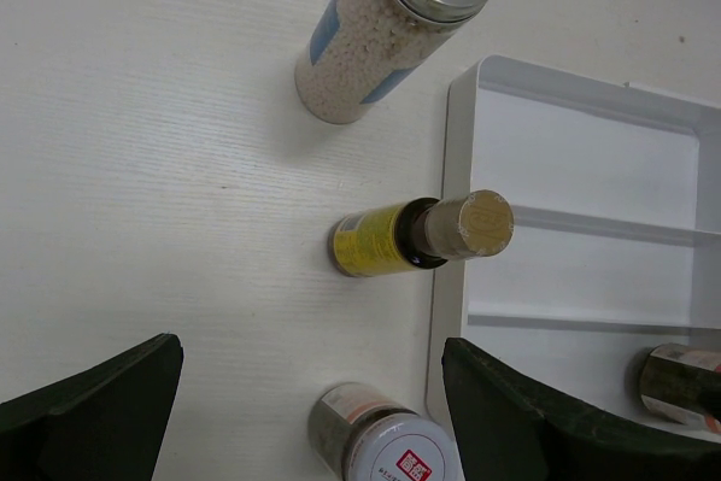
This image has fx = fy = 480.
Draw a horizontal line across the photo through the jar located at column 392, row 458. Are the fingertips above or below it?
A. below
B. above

B. above

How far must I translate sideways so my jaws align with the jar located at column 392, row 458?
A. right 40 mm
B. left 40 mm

A. right 40 mm

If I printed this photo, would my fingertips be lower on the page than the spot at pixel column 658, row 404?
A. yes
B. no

B. no

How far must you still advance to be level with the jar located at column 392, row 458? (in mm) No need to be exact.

8 mm

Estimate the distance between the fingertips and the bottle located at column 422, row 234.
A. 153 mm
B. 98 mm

B. 98 mm

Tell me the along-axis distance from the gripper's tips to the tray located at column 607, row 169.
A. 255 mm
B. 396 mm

A. 255 mm

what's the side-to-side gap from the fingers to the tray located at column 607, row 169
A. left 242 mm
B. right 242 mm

B. right 242 mm

